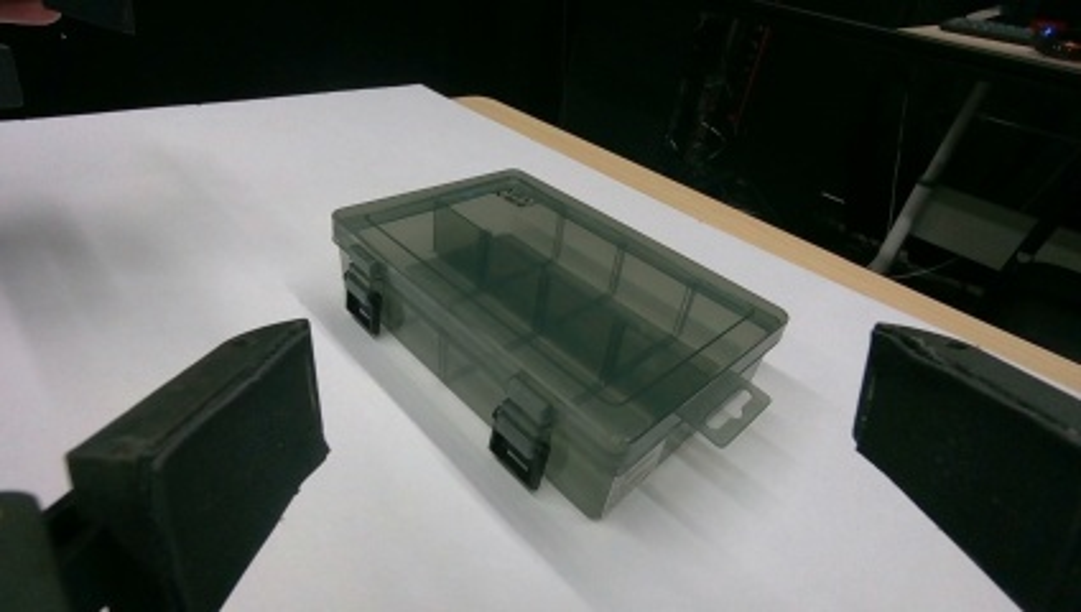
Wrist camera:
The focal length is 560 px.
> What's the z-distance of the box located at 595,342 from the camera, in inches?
10.6
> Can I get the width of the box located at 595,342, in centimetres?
21.2
